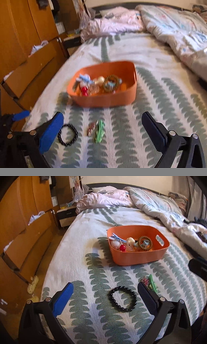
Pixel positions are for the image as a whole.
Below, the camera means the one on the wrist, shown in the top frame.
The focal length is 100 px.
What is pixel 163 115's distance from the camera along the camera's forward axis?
0.194 metres

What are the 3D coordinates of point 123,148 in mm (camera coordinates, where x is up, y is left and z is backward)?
(-139, -44, -171)

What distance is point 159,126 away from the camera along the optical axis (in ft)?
0.244

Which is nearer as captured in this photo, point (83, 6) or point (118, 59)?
point (118, 59)

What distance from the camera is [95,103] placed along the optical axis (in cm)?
25.4

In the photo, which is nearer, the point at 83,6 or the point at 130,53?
the point at 130,53

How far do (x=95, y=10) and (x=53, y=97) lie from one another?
64.79 inches

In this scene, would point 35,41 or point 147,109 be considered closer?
point 147,109

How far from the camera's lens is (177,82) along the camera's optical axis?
261mm

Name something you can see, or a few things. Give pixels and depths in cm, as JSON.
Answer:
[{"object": "green clip", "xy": [99, 131], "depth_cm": 21.6}]

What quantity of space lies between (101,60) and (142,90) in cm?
29.1

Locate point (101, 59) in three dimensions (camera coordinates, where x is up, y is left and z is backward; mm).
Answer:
(125, 11, -493)

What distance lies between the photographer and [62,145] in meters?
0.195

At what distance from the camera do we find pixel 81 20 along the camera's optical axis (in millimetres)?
1179

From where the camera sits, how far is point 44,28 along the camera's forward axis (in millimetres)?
1075

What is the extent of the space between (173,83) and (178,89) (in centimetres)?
2.9

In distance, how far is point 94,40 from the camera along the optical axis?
0.895 meters

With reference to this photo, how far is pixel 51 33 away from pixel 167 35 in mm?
1541
